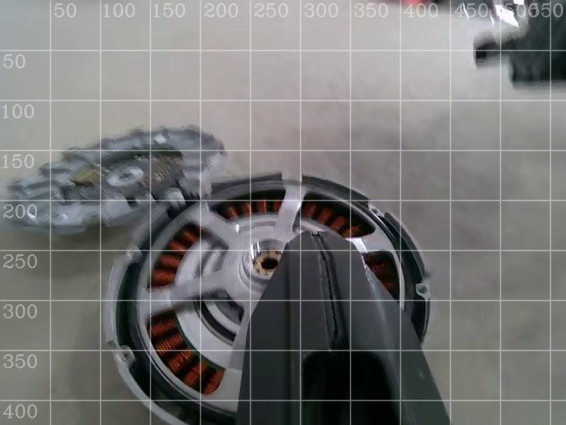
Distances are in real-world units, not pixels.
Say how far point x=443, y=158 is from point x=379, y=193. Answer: 6.2 centimetres
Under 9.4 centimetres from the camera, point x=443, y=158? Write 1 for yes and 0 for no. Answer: 0
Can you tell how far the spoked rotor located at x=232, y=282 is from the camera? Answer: 11.0 centimetres
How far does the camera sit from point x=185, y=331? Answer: 10.2 centimetres
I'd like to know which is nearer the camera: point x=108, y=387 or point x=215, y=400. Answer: point x=215, y=400
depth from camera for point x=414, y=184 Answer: 19.3 centimetres
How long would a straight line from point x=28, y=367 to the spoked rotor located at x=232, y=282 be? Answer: 7.2 centimetres
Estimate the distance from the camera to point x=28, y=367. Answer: 11.1 centimetres
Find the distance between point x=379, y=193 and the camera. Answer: 18.5 centimetres
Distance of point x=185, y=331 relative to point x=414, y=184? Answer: 14.6 centimetres
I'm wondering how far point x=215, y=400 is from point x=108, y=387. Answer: 4.5 centimetres
